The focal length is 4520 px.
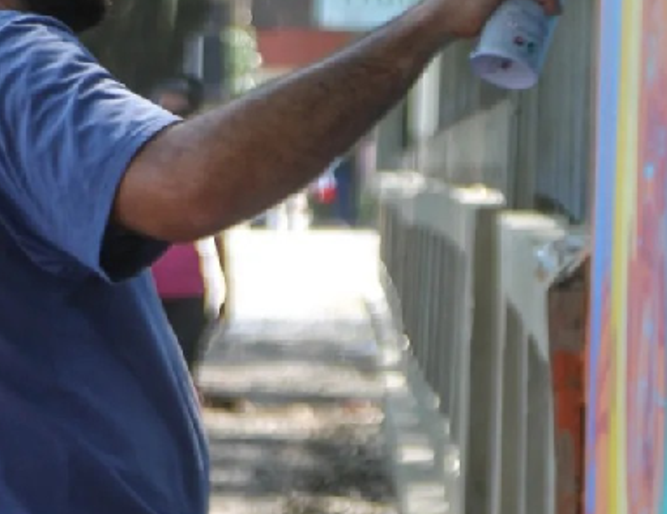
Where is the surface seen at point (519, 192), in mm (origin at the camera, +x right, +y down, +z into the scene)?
(451, -156, 10938)

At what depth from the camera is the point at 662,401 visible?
5133mm

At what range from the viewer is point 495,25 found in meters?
4.77

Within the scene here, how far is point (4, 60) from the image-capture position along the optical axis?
476 cm

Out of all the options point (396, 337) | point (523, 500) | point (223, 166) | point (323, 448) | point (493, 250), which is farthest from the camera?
point (396, 337)

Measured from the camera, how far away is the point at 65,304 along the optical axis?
5002mm

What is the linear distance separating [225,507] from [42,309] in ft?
49.2

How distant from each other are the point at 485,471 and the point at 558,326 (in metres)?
5.92

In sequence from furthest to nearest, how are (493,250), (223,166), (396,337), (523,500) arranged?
(396,337) → (493,250) → (523,500) → (223,166)

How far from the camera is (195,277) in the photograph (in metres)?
20.7

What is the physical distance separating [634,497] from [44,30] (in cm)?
112

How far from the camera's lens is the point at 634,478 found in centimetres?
559

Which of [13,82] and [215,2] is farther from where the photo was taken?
[215,2]

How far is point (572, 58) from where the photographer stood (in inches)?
346

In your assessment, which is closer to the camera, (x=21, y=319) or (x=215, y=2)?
(x=21, y=319)

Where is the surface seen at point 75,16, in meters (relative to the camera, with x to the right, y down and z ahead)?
(-0.32, -0.30, 5.55)

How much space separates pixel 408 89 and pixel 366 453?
63.3ft

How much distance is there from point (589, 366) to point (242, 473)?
15.7 m

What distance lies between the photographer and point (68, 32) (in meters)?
5.08

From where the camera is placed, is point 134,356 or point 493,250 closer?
point 134,356

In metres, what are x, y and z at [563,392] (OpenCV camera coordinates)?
(0.35, 0.21, 6.85)

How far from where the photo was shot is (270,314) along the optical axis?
43779 millimetres

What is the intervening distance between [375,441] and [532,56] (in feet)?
66.0
